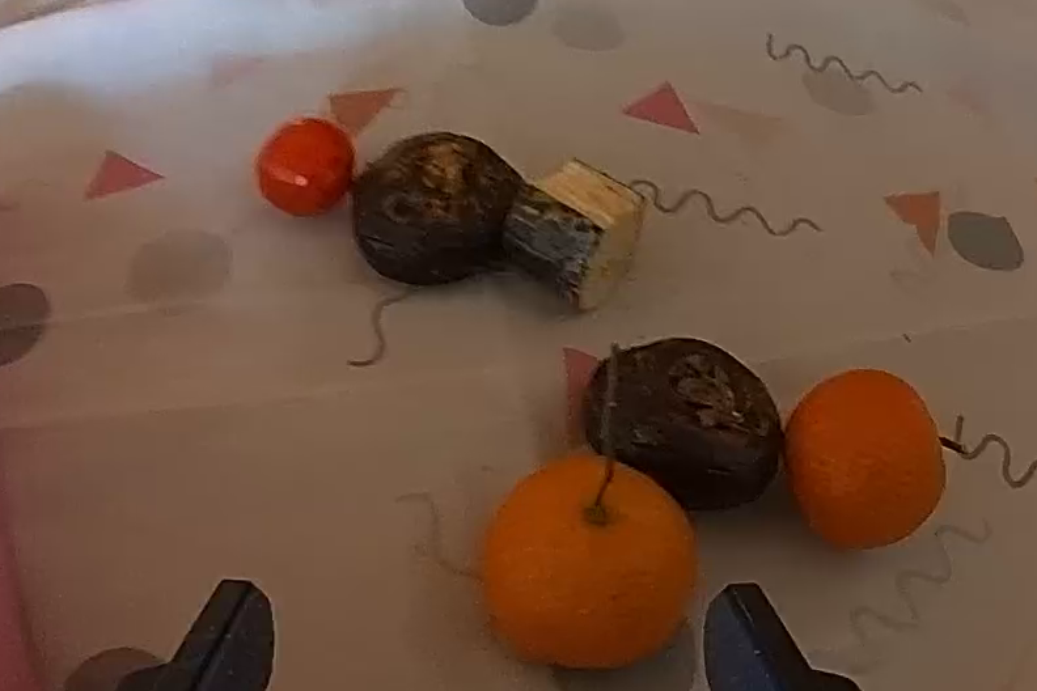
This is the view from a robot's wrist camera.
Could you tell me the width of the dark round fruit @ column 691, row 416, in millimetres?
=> about 37 millimetres
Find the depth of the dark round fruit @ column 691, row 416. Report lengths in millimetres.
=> about 164 millimetres
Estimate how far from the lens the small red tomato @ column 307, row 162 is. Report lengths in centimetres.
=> about 21.1 centimetres
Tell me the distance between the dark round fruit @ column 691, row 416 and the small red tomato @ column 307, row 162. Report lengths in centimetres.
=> about 12.3 centimetres
